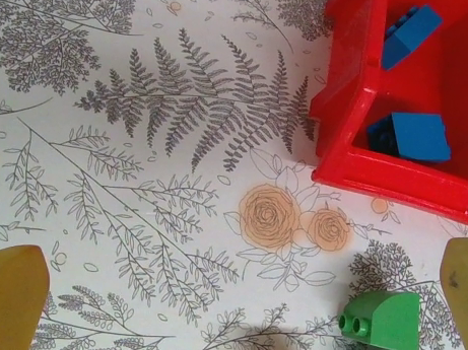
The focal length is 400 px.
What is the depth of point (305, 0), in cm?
31.8
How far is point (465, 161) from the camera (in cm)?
27.0
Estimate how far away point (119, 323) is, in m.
0.21
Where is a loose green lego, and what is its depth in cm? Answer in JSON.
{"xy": [383, 319], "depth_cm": 21.2}
